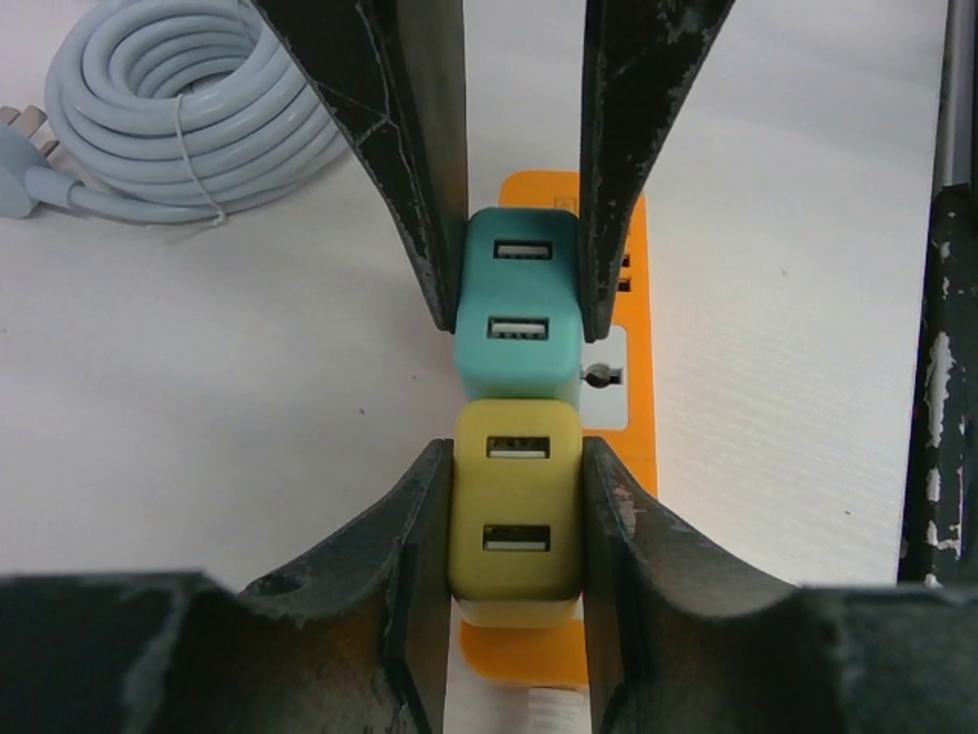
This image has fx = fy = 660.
<question>What's the biggest dimension of the teal plug at (520, 332), in meters? A rough figure will do. Tell me briefly.</question>
<answer>Estimated 0.04 m.</answer>
<question>How far is it from the teal plug at (520, 332) over to the yellow plug at (515, 493), in meters? A rough figure will do. Tell me briefly.</question>
<answer>Somewhere around 0.03 m.</answer>
<question>Could you check which is nearer to the camera, the yellow plug at (515, 493) or the orange power strip? Answer in a sentence.</question>
<answer>It's the yellow plug.</answer>
<question>Determine whether the teal plug at (520, 332) is narrower than 0.01 m. Write 1 for yes and 0 for no.</question>
<answer>0</answer>
<question>Can you tell how far the teal plug at (520, 332) is from the camera, in meters? A rough figure will do. Tell me briefly.</question>
<answer>About 0.13 m.</answer>
